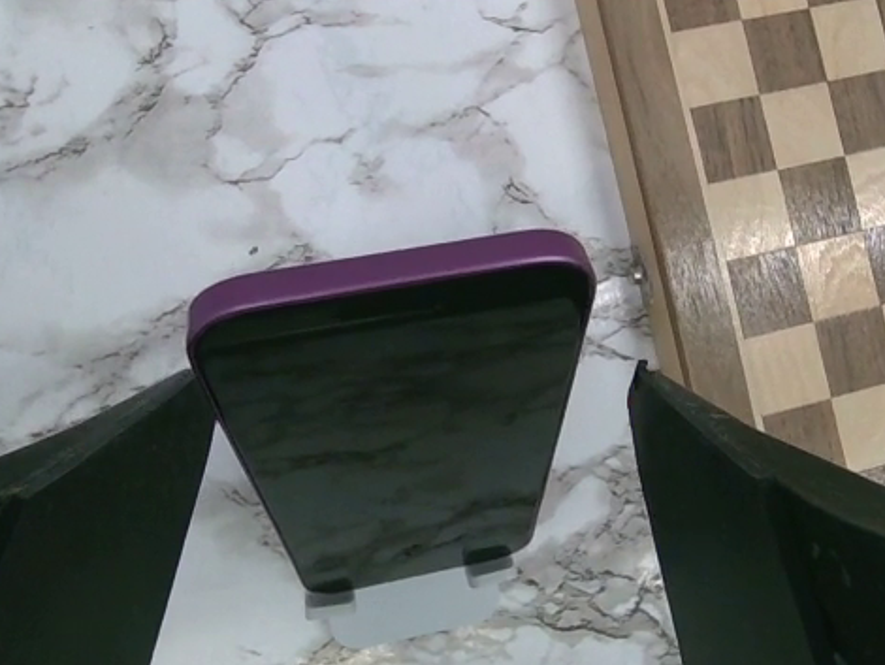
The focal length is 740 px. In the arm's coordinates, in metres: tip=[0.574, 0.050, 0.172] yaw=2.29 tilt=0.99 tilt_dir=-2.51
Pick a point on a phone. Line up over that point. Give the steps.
Phone: at (390, 390)
Spot straight below the gripper: (419, 390)
Error right in the picture ≈ -0.006 m
Error up in the picture ≈ 0.000 m
Picture right, in the arm's axes = (cos(yaw), sin(yaw)) = (cos(2.29), sin(2.29)) = (-0.659, 0.752)
Picture up, in the arm's axes = (-sin(yaw), cos(yaw)) = (-0.752, -0.659)
Move = error right * picture right + error up * picture up = -0.006 * (-0.659, 0.752) + 0.000 * (-0.752, -0.659) = (0.004, -0.005) m
Target = tip + move = (0.574, 0.050) + (0.004, -0.005) = (0.578, 0.045) m
Length of the move = sqrt(0.004^2 + (-0.005)^2) = 0.006 m
Already lined up (within 0.02 m)? 0.006 < 0.02, so yes
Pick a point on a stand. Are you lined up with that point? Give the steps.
Stand: at (402, 609)
Spot straight below the gripper: (419, 390)
Error right in the picture ≈ 0.004 m
Error up in the picture ≈ -0.086 m
Picture right, in the arm's axes = (cos(yaw), sin(yaw)) = (cos(2.29), sin(2.29)) = (-0.659, 0.752)
Picture up, in the arm's axes = (-sin(yaw), cos(yaw)) = (-0.752, -0.659)
Move = error right * picture right + error up * picture up = 0.004 * (-0.659, 0.752) + (-0.086) * (-0.752, -0.659) = (0.062, 0.060) m
Target = tip + move = (0.574, 0.050) + (0.062, 0.060) = (0.636, 0.110) m
Length of the move = sqrt(0.062^2 + 0.060^2) = 0.086 m
Lined up (within 0.02 m)? 0.086 >= 0.02, so no
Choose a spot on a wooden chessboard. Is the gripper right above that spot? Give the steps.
Wooden chessboard: at (820, 48)
Spot straight below the gripper: (419, 390)
Error right in the picture ≈ 0.170 m
Error up in the picture ≈ 0.134 m
Picture right, in the arm's axes = (cos(yaw), sin(yaw)) = (cos(2.29), sin(2.29)) = (-0.659, 0.752)
Picture up, in the arm's axes = (-sin(yaw), cos(yaw)) = (-0.752, -0.659)
Move = error right * picture right + error up * picture up = 0.170 * (-0.659, 0.752) + 0.134 * (-0.752, -0.659) = (-0.213, 0.040) m
Target = tip + move = (0.574, 0.050) + (-0.213, 0.040) = (0.361, 0.090) m
Length of the move = sqrt((-0.213)^2 + 0.040^2) = 0.217 m
Lined up (within 0.02 m)? 0.217 >= 0.02, so no
